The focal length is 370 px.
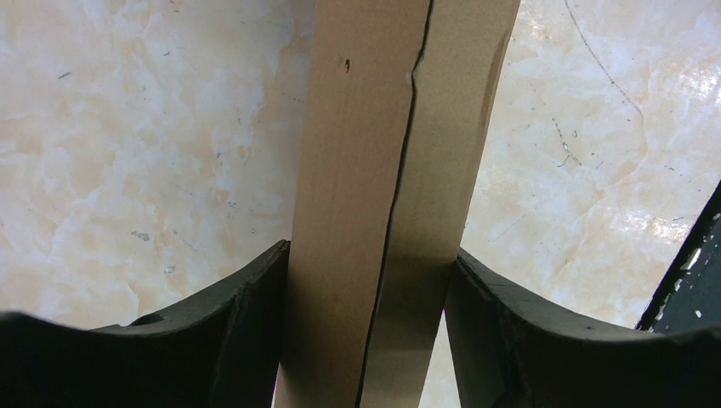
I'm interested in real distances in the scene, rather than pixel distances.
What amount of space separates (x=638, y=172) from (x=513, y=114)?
0.082 m

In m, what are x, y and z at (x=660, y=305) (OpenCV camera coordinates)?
(0.186, 0.065, 0.230)

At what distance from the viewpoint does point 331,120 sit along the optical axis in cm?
9.7

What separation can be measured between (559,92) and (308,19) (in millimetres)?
136

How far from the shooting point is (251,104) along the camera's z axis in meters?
0.193

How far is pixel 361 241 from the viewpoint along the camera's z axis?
99mm

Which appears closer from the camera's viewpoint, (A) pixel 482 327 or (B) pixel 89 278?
(A) pixel 482 327

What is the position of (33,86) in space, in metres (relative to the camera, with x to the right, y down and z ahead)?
(-0.172, -0.061, 0.188)

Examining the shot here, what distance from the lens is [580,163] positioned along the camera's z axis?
8.07 inches

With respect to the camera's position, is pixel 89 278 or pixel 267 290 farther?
pixel 89 278

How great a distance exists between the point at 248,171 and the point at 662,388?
0.193 meters

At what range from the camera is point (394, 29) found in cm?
8.9

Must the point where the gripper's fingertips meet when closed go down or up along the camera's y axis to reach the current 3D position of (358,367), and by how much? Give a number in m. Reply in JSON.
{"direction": "down", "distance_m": 0.028}

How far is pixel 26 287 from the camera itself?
21.9 centimetres

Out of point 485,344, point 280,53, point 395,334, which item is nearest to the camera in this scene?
point 485,344

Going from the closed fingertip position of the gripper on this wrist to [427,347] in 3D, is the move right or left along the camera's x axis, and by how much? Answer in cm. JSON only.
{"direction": "right", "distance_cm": 2.1}

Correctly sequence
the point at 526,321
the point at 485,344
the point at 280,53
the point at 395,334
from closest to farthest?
the point at 526,321, the point at 485,344, the point at 395,334, the point at 280,53

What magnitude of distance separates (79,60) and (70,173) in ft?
0.200

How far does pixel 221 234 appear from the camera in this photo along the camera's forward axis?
8.34 inches

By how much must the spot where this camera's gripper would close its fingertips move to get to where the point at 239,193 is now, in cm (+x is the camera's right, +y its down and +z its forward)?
(-7.1, -2.5, 5.6)

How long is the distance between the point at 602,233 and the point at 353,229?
0.611ft

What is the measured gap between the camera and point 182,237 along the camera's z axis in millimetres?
212

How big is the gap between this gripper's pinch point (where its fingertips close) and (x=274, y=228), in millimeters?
82

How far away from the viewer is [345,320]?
0.104 meters

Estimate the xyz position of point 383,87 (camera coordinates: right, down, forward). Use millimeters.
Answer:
(4, -29, 90)

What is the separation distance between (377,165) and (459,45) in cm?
3.8
